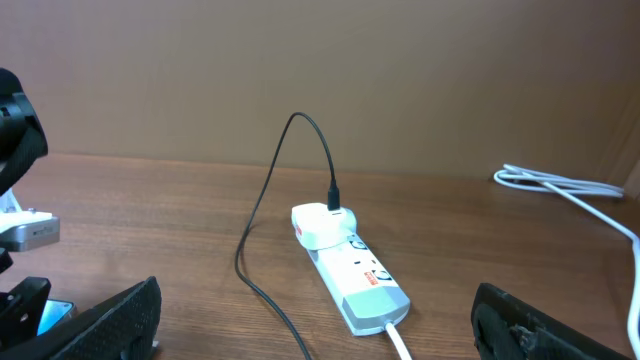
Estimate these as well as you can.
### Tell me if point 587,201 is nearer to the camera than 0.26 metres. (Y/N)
N

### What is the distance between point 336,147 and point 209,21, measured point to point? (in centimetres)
31.0 centimetres

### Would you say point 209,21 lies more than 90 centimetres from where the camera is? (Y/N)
N

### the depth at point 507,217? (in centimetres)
50.3 centimetres

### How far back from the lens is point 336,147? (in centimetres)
62.5 centimetres

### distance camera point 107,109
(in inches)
24.5 inches

